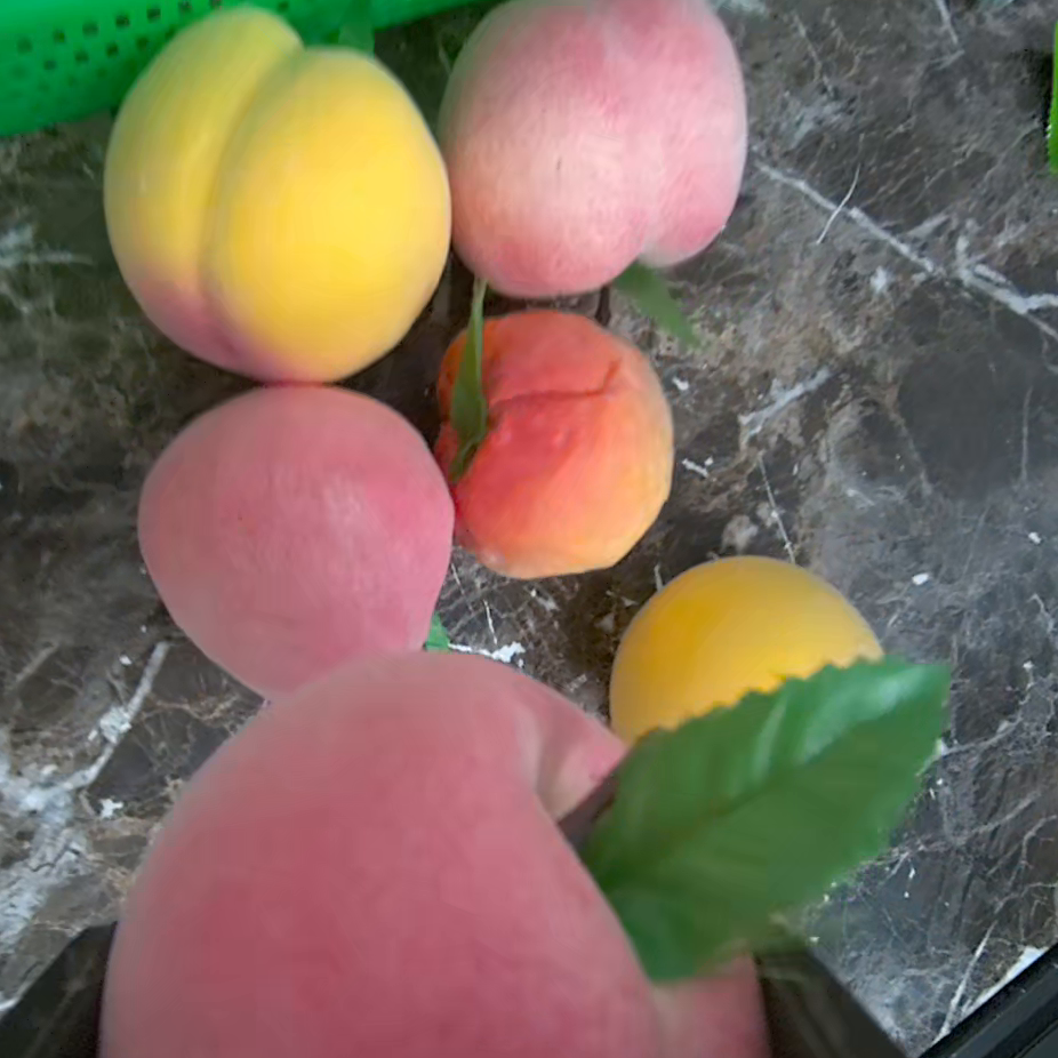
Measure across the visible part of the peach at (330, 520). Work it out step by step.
Actual span: about 7.2 cm
Edge pixels: (154, 581), (445, 482)
Span in pixels = sqrt((445 - 154)^2 + (581 - 482)^2) = 307 px
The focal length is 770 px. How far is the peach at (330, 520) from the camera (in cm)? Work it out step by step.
Distance from the camera = focal length * actual span / span in pixels = 770 * 7.2 / 307 = 18.1 cm
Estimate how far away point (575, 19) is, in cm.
18.3
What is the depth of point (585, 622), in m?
0.255
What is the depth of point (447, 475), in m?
0.200
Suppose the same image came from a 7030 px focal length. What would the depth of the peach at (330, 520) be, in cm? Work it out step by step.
Distance from the camera = focal length * actual span / span in pixels = 7030 * 7.2 / 307 = 164.9 cm
